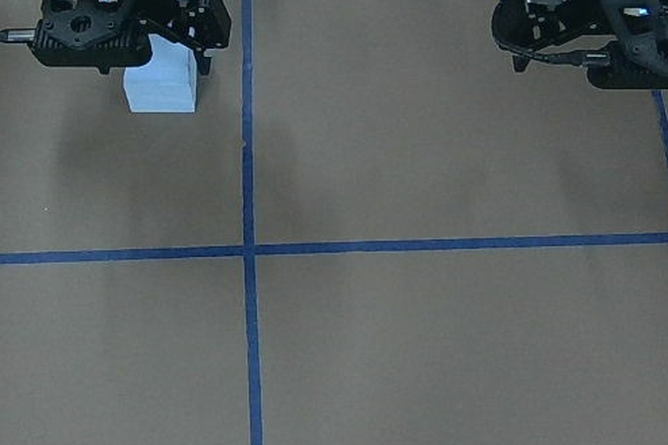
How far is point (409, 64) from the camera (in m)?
0.92
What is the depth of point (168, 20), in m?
0.77
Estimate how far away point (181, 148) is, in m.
0.87
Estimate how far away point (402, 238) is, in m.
0.84
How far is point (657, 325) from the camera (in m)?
0.82
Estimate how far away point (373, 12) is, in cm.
94.3
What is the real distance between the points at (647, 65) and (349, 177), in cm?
33.0
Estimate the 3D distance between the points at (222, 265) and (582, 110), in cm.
38.1
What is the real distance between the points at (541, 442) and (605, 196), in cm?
23.6
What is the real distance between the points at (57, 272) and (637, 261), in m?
0.52
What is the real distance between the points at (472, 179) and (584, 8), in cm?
24.1
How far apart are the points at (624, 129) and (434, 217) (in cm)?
21.1
